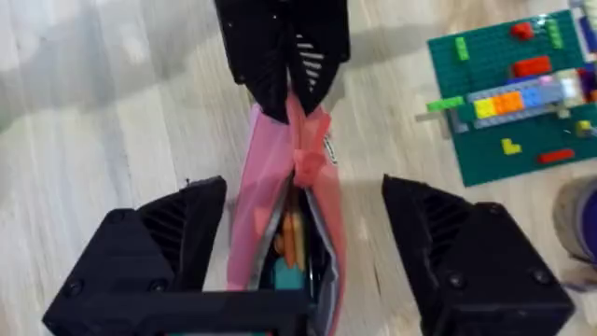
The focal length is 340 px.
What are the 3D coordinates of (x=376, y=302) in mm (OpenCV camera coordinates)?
(76, 143, 351)

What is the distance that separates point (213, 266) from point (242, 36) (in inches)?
9.22

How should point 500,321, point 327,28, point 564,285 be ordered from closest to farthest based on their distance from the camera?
point 500,321 < point 327,28 < point 564,285

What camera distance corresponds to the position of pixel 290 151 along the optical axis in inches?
10.58

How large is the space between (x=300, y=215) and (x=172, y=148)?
6.07 inches

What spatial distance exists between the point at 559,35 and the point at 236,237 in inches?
15.51

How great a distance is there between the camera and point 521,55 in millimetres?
361

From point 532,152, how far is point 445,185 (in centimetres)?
9.7

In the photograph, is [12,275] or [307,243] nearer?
[307,243]

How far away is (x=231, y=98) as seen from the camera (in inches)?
14.22

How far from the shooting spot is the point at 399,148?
360 millimetres

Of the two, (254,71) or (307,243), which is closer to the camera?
(254,71)

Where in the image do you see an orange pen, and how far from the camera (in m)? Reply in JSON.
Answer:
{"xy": [289, 237], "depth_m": 0.316}

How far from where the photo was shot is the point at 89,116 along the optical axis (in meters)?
0.359

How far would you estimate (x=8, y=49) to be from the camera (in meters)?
0.362

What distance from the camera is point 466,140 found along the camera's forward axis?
0.357 meters

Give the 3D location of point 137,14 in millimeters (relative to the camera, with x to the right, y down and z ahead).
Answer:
(-177, -159, 365)

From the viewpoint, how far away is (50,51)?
362 mm
